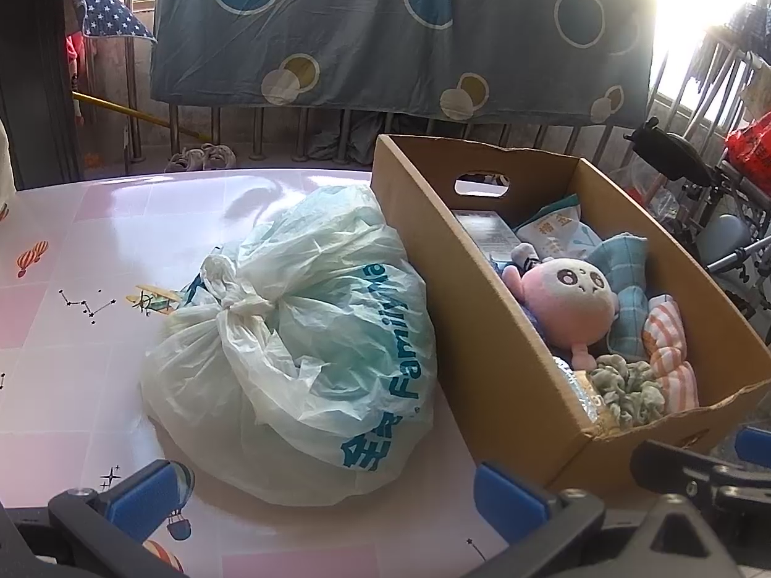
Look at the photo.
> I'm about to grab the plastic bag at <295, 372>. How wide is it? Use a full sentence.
The true width of the plastic bag at <295, 372> is 199 mm.
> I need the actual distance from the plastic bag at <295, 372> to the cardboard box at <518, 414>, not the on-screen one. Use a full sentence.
distance from the plastic bag at <295, 372> to the cardboard box at <518, 414> is roughly 137 mm
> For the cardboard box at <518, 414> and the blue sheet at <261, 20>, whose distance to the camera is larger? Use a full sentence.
In this photo, of the cardboard box at <518, 414> and the blue sheet, the more distant one is the blue sheet.
